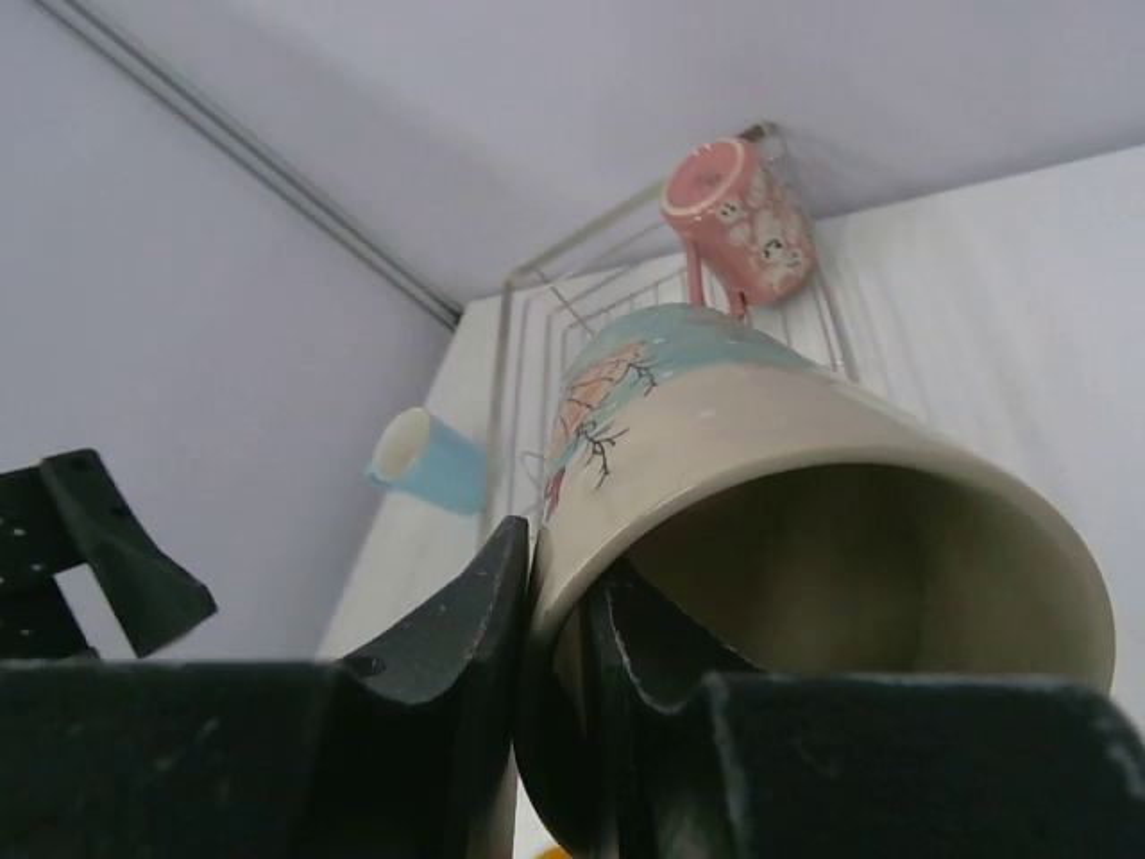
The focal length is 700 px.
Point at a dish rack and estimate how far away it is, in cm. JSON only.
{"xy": [618, 267], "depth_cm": 80.9}
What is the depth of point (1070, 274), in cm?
48.0
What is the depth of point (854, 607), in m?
0.150
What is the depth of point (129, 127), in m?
0.743
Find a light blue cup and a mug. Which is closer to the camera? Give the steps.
Light blue cup: pixel (423, 457), depth: about 68.1 cm
Mug: pixel (734, 215), depth: about 53.8 cm
Comparison: 53.8 < 68.1
Closer: mug
